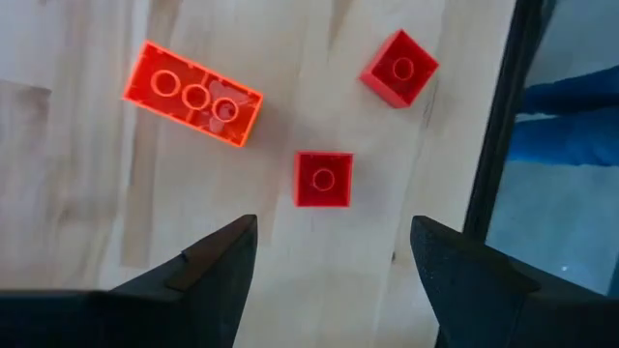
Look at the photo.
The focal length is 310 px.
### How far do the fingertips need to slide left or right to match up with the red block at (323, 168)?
Left: 0.3 cm.

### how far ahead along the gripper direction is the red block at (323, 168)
7.7 cm.

